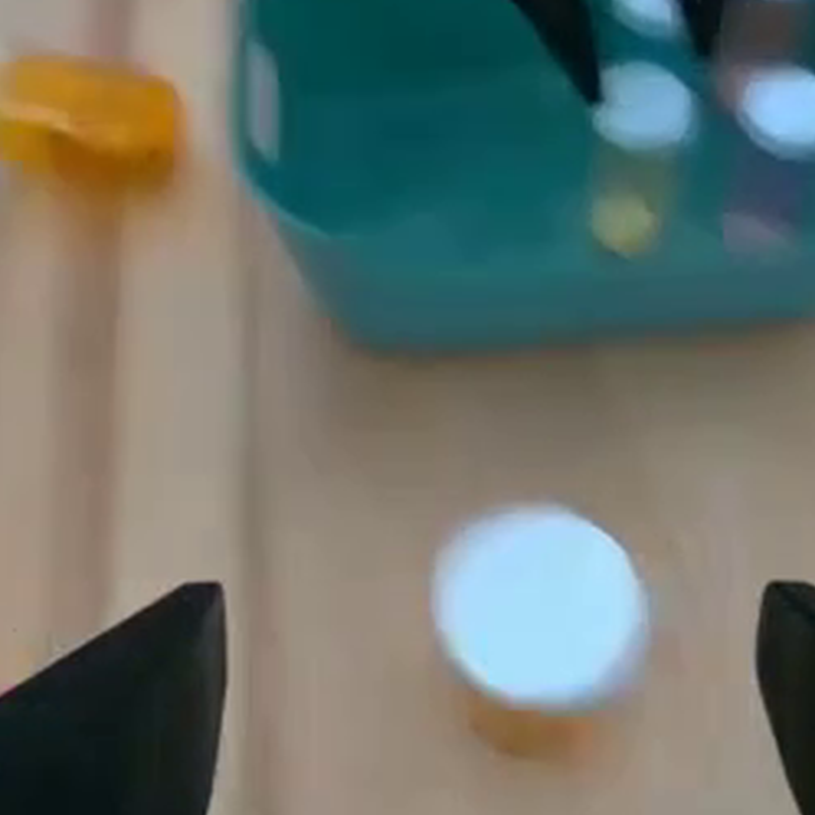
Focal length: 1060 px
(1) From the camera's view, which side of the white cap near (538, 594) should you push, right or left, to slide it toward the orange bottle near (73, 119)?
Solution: Right
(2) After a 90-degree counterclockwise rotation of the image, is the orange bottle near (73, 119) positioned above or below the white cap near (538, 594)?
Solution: Below
